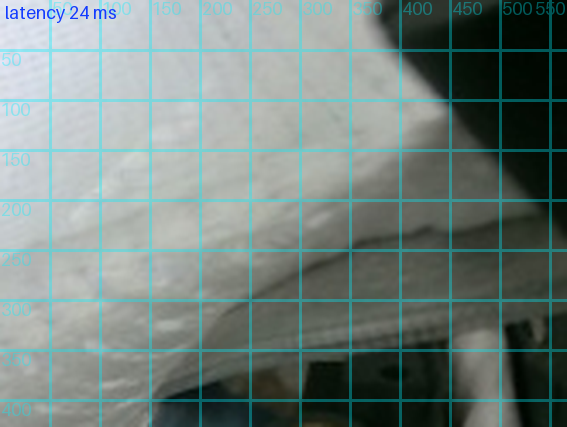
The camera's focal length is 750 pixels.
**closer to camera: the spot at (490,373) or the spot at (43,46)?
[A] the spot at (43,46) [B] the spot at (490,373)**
[B] the spot at (490,373)

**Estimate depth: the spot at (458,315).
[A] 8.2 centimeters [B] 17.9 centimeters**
[A] 8.2 centimeters

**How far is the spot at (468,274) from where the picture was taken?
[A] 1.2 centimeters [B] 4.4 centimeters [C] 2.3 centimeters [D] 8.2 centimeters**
[D] 8.2 centimeters

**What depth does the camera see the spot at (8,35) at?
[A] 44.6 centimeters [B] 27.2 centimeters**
[B] 27.2 centimeters

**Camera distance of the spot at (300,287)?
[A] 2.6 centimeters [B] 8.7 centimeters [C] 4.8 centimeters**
[B] 8.7 centimeters

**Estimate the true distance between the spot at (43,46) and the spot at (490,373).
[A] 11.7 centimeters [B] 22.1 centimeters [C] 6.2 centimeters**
[B] 22.1 centimeters

